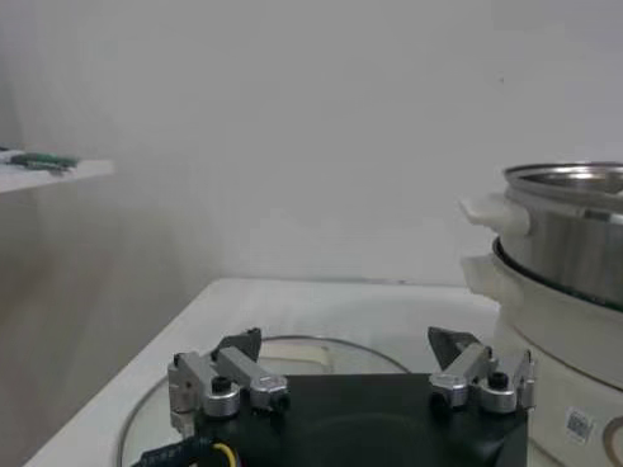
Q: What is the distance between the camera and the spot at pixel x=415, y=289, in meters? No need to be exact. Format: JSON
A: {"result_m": 0.67}
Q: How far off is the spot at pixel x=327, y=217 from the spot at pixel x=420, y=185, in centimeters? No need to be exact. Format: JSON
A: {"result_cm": 16}
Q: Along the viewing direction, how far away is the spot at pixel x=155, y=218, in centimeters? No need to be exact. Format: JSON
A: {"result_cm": 73}
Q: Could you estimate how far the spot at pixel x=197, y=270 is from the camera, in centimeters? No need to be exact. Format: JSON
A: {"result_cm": 75}
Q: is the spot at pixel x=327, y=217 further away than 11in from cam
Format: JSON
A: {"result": true}
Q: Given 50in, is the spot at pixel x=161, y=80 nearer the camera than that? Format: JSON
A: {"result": true}
